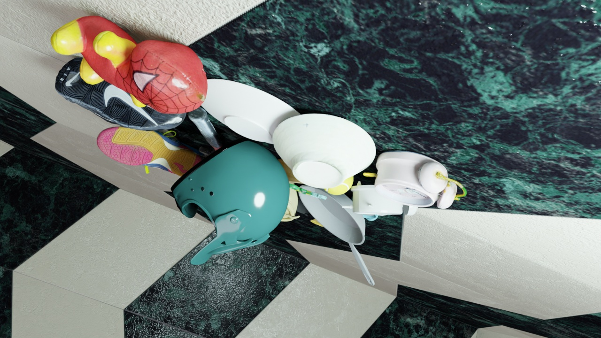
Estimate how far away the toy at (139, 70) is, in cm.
62.4
